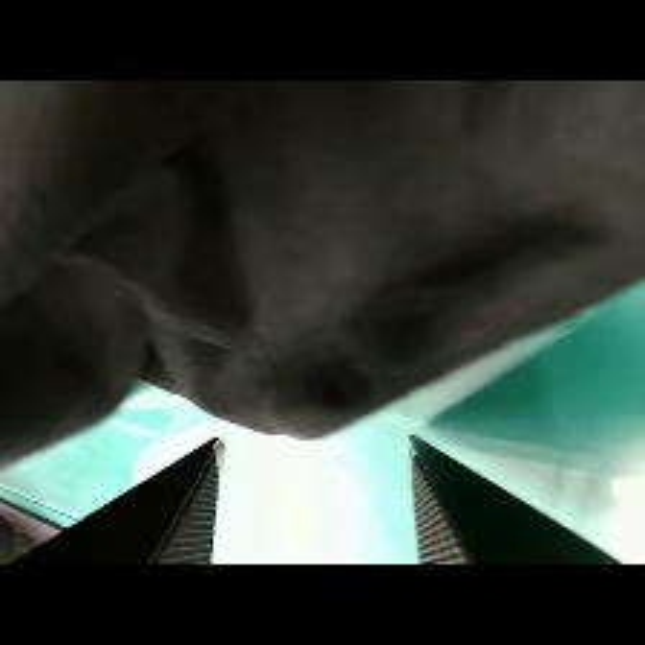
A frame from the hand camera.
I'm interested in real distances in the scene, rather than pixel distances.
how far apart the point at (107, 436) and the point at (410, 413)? Best guess: 6.7 inches.
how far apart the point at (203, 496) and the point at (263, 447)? Best guess: 3.4 inches.
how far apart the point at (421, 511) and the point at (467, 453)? Best guess: 1.2 inches.
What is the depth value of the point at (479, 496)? 4.9 inches or so.
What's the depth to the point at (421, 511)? Around 6.0 inches.
